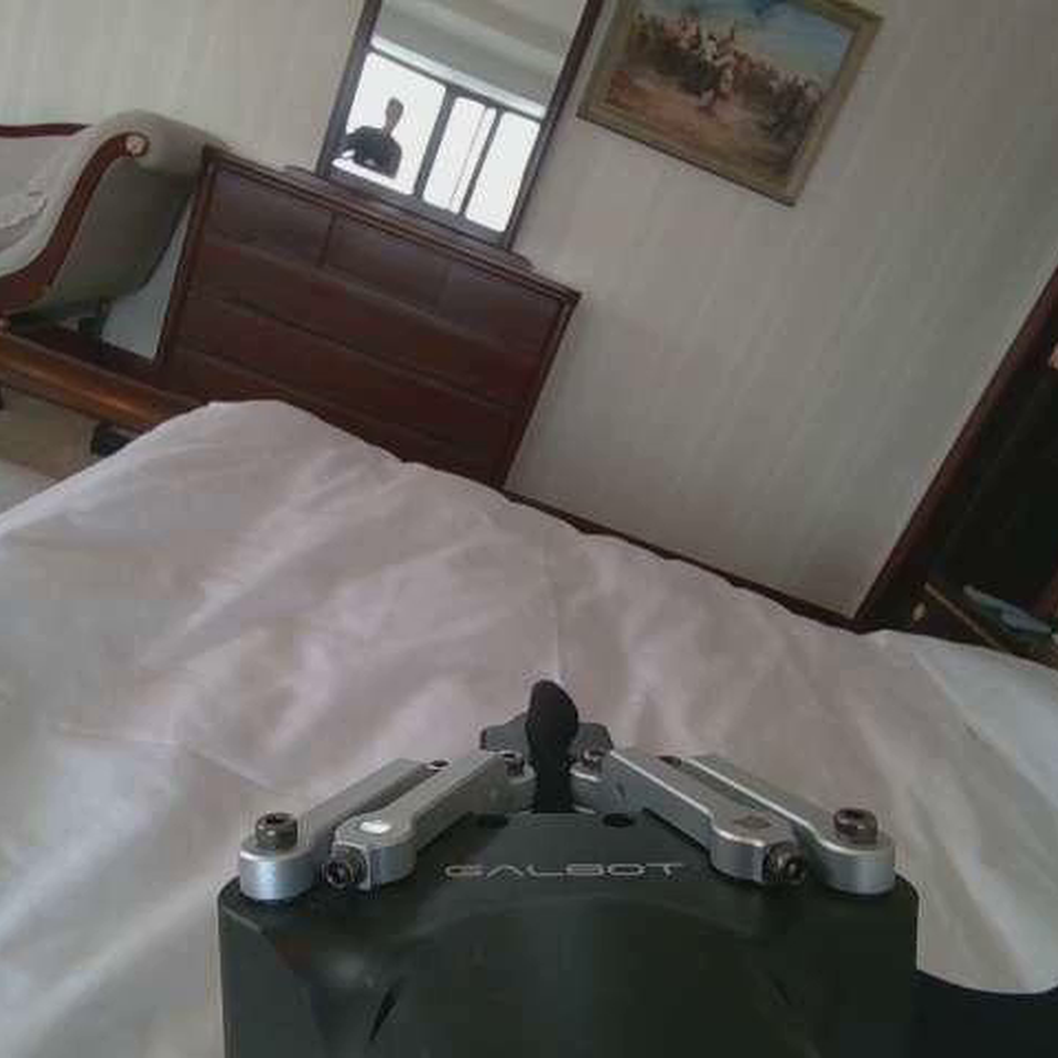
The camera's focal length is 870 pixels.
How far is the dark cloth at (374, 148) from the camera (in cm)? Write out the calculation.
Real span ≈ 18.6 cm
Edge pixels: (346, 137), (399, 158)
Apparent span = √((399 - 346)² + (158 - 137)²) = 57 px
Depth = focal length · real span / apparent span = 870 · 18.6 / 57 = 283.9 cm
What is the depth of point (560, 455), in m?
3.266
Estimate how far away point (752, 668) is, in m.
0.992
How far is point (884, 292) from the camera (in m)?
3.071
